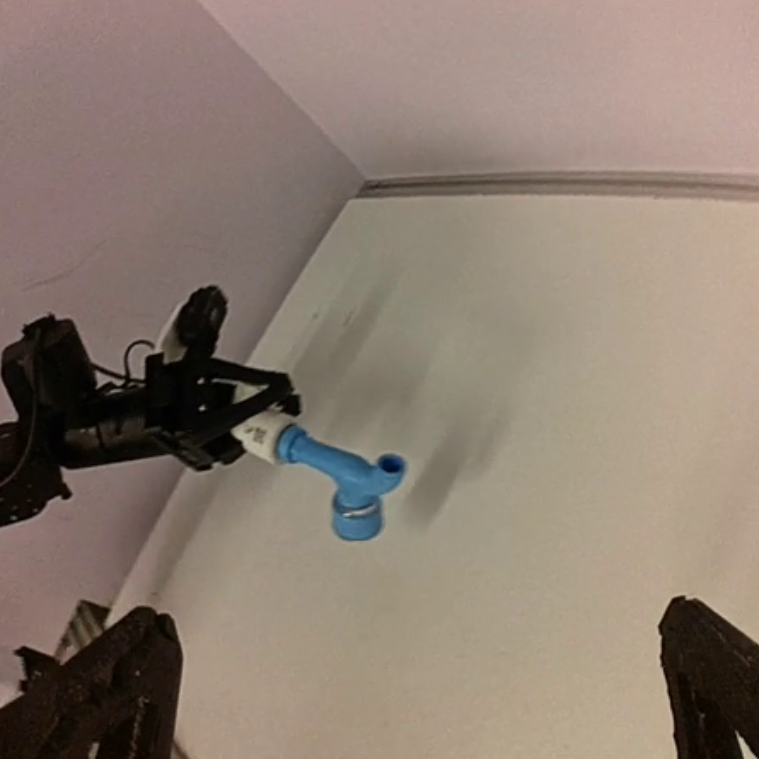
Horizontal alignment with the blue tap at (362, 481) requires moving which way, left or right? left
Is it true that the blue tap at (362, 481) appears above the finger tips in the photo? yes
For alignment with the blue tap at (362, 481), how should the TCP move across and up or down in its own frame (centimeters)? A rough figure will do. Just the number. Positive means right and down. (-4, 16)
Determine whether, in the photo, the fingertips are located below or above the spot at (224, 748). above
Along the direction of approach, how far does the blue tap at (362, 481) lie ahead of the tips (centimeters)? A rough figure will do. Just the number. 24
